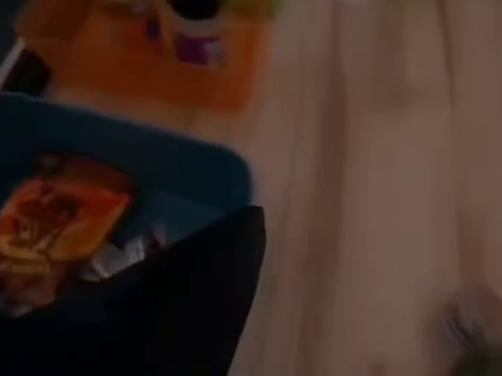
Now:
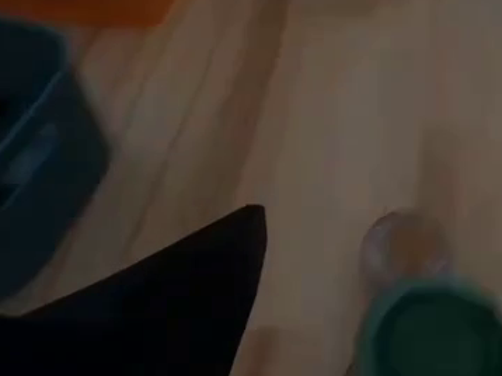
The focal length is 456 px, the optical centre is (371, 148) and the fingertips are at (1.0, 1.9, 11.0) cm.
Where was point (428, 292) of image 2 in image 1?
out of view
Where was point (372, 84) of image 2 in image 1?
[421, 173]
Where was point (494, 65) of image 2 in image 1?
[499, 160]
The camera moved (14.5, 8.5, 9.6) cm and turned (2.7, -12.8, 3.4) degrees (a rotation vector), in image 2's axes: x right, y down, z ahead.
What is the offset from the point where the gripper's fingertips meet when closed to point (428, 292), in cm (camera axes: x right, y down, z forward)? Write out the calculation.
Same point in image 1: out of view, so can't triangulate
Depth ≈ 14.3 cm
Right of the camera = (x - centre x) × depth / focal length = (428 - 371) × 14.3 / 456 = 1.8 cm
Down from the camera = (y - centre y) × depth / focal length = (292 - 148) × 14.3 / 456 = 4.5 cm
Offset = (right, down, depth) - fingertips = (1.8, 4.5, 14.3) - (1.0, 1.9, 11.0) = (0.8, 2.6, 3.3) cm
Would closing now pinch that exact spot? no
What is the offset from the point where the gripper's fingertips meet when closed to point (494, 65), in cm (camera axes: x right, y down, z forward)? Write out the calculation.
Same point in image 1: (499, 160)
Lens distortion: small
With the camera's turn undone = (499, 160) rotated by (-2.7, 12.8, -3.4) degrees = (620, 172)
Shift in x = 620 - 494 = 126 px
Pixels from centre = 620 - 371 = 249 px
Depth = (focal length × move right - pixels from centre × move ahead) / shift = (456 × 14.5 - 249 × 9.6) / 126 = (6612 - 2390.4) / 126 = 4221.6 / 126 = 33.5 cm
Right of the camera = (x - centre x) × depth / focal length = (494 - 371) × 33.5 / 456 = 9.0 cm
Down from the camera = (y - centre y) × depth / focal length = (65 - 148) × 33.5 / 456 = -6.1 cm
Offset = (right, down, depth) - fingertips = (9.0, -6.1, 33.5) - (1.0, 1.9, 11.0) = (8.0, -8.0, 22.5) cm
Would closing now pinch that exact spot? no
